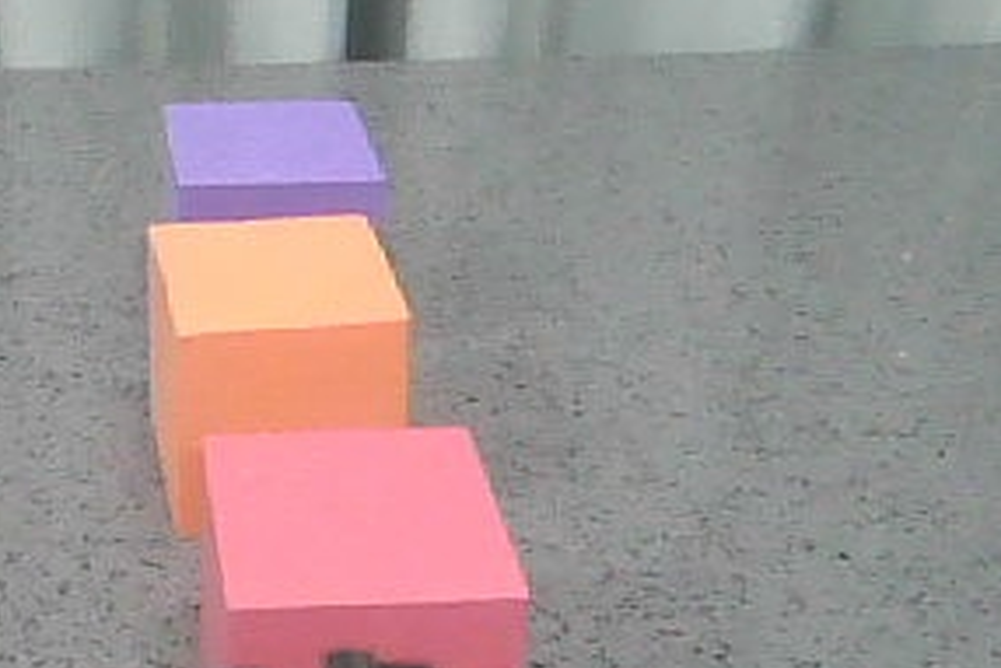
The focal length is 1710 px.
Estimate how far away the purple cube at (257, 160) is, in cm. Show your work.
Real span ~ 6.1 cm
Endpoints: (173, 160), (379, 160)
Span in the image = 379 - 173 = 206 px
Depth = focal length * real span / span in the image = 1710 * 6.1 / 206 = 50.6 cm
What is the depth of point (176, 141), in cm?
51.4
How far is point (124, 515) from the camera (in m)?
0.45
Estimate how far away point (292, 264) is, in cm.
44.6
